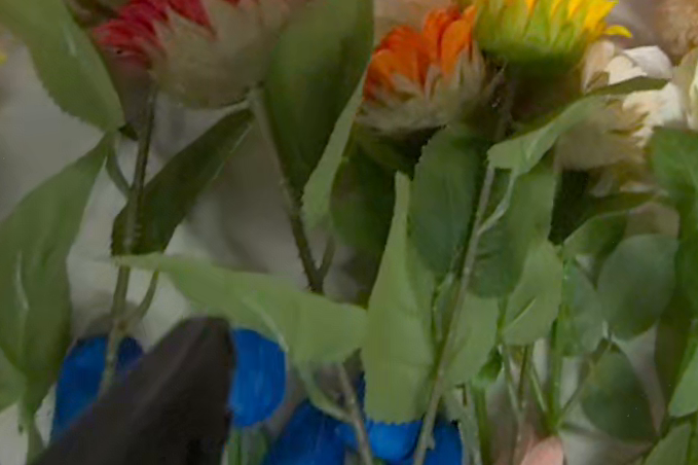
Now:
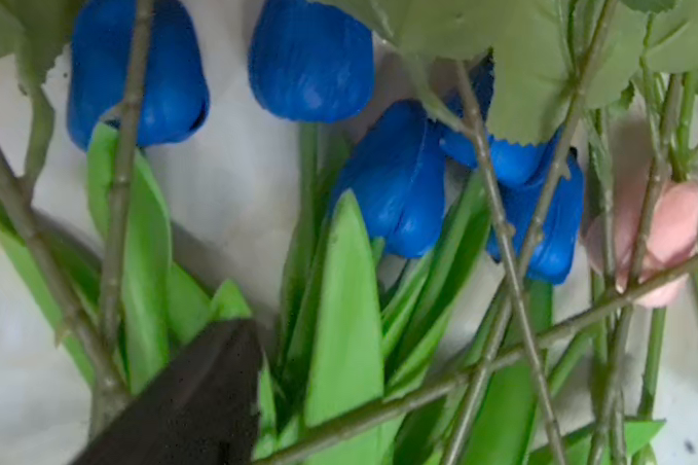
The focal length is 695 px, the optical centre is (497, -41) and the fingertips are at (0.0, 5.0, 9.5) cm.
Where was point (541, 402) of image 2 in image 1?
out of view
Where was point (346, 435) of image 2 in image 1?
out of view
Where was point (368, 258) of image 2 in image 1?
out of view
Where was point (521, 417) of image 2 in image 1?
out of view
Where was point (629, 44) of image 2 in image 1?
[484, 326]
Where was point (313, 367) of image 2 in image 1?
out of view
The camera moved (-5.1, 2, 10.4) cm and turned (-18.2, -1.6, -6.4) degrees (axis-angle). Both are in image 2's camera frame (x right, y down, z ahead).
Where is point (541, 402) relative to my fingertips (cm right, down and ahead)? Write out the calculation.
Match in image 1: out of view, so can't triangulate
Estimated depth ≈ 19.7 cm
Right of the camera ≈ 1.3 cm
Down from the camera ≈ 11.8 cm
Offset = (right, down, depth) - fingertips = (1.3, 11.8, 19.7) - (0.0, 5.0, 9.5) = (1.3, 6.8, 10.2) cm
Between the fingers? no
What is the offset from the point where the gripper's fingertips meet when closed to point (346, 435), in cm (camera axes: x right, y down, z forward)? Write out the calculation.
Match in image 1: out of view, so can't triangulate
Estimated depth ≈ 17.5 cm
Right of the camera ≈ -3.8 cm
Down from the camera ≈ 11.2 cm
Offset = (right, down, depth) - fingertips = (-3.8, 11.2, 17.5) - (0.0, 5.0, 9.5) = (-3.8, 6.2, 8.0) cm
Between the fingers? no
